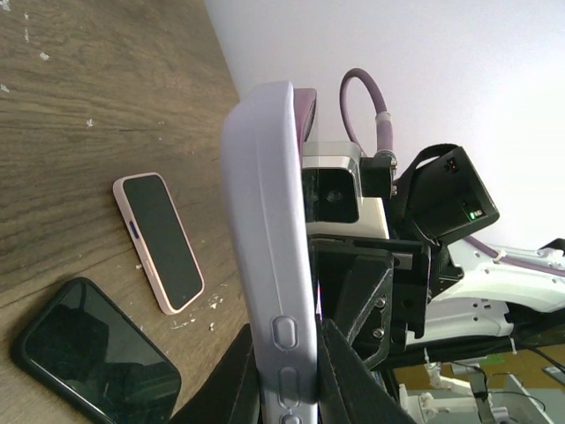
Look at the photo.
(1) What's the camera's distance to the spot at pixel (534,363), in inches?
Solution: 32.2 in.
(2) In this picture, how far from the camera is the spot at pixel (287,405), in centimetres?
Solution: 6.8 cm.
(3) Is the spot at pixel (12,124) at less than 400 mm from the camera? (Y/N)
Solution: Y.
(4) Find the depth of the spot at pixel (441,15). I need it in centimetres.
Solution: 68.2 cm.
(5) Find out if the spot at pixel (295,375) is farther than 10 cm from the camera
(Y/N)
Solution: N.
